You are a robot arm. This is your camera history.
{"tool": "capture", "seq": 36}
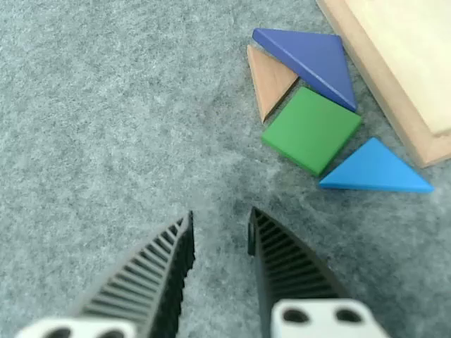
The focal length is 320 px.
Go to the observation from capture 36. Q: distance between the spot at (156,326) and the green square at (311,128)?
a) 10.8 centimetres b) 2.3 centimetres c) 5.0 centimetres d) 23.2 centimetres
a
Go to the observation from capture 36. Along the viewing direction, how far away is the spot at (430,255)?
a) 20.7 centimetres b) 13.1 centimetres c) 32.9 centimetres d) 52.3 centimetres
b
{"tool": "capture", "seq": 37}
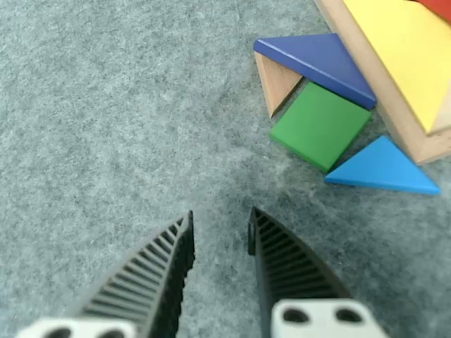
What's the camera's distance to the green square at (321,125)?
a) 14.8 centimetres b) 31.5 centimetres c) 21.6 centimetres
a
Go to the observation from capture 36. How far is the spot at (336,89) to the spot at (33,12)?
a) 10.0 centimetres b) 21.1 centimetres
b
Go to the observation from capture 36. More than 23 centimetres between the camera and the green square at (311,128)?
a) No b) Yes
a
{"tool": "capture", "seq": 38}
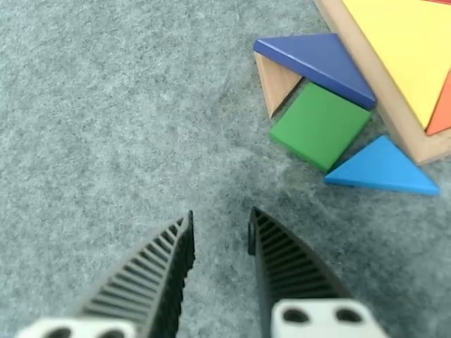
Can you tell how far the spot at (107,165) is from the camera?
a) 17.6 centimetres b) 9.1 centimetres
a
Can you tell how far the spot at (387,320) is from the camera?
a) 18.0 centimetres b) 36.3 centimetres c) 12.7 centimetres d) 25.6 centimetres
c
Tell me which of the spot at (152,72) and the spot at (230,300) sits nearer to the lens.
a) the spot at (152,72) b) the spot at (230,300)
b
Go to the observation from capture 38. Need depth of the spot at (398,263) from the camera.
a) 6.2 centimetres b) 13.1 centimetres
b
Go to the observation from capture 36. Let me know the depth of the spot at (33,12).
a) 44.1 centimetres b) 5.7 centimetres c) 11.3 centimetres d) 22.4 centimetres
d
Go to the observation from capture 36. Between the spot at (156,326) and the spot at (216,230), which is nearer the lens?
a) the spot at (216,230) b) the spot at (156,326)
b
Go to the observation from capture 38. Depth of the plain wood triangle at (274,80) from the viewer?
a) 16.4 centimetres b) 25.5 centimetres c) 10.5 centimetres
a
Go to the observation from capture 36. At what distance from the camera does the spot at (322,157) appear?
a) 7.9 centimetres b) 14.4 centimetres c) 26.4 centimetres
b
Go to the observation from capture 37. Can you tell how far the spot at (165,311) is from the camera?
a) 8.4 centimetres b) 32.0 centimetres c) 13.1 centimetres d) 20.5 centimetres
a
